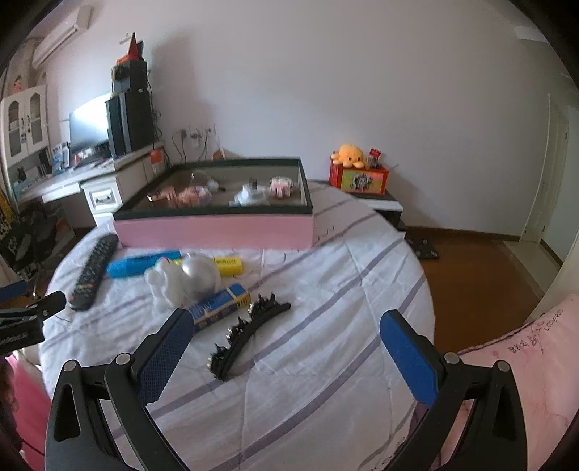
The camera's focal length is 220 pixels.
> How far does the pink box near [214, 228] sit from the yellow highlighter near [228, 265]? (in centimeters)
5.3
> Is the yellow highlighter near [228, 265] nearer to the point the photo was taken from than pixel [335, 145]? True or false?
True
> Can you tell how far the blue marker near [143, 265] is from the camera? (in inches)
8.9
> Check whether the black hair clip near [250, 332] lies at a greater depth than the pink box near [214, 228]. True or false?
False
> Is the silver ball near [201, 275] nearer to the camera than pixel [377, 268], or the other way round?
silver ball near [201, 275]
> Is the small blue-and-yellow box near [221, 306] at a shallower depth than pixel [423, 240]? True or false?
True
